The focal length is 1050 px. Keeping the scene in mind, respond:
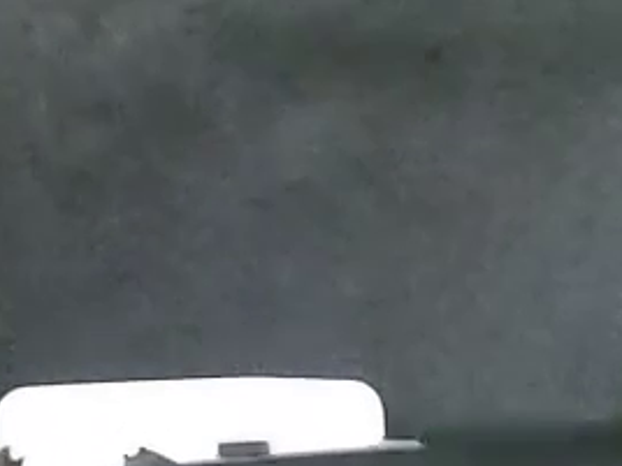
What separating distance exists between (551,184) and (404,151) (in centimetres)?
2.1

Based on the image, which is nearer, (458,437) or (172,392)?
(172,392)

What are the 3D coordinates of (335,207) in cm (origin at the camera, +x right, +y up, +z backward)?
(0.3, 0.4, -15.4)

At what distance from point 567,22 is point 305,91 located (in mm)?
39

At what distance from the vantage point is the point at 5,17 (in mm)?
153

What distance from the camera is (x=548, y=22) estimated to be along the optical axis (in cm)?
16.3

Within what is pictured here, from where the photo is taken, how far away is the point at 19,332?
14.5 cm

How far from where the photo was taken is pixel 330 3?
159mm

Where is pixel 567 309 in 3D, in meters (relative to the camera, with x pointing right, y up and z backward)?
(0.036, -0.011, -0.156)

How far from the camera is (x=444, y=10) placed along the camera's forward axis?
0.162 m

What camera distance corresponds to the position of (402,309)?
15.3 centimetres

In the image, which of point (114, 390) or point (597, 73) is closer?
point (114, 390)

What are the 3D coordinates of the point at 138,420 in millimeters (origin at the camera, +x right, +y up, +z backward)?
(-21, -23, -129)

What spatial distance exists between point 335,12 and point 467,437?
64mm

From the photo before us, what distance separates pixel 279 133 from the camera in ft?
0.509

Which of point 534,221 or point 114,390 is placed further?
point 534,221

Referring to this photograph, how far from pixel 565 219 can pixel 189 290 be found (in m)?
0.054

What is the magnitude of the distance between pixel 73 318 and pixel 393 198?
49 millimetres

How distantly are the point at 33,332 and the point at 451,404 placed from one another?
0.060 m

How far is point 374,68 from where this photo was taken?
0.521 feet

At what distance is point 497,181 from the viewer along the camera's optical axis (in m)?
0.158
